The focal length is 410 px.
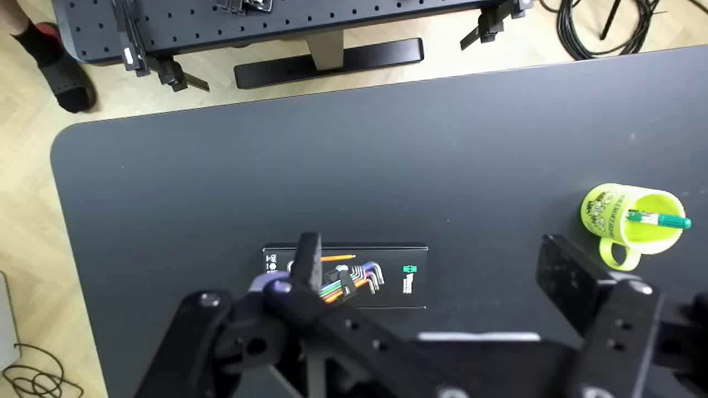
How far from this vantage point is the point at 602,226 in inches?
22.93

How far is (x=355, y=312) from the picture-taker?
9.5cm

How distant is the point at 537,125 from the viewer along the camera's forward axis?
2.000 ft

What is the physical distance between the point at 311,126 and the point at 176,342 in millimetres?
527

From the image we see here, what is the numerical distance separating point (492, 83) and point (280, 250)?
39.6 cm

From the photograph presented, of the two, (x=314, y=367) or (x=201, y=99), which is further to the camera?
(x=201, y=99)

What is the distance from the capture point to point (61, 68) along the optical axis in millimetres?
1345

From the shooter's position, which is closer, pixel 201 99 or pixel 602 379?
pixel 602 379

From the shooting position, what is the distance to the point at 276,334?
114 mm

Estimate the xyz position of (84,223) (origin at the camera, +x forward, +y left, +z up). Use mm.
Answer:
(610, 408, -33)

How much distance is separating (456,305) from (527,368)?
59.3cm

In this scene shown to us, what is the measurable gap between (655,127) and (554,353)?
682 mm

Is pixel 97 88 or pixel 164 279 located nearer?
pixel 164 279

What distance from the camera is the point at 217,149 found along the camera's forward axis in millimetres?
600

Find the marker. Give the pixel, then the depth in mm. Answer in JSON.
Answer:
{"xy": [661, 219], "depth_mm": 545}

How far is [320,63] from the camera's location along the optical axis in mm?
1208

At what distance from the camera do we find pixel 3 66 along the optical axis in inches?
55.22

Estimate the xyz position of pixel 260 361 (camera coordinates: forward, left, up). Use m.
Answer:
(0.115, 0.027, -0.045)
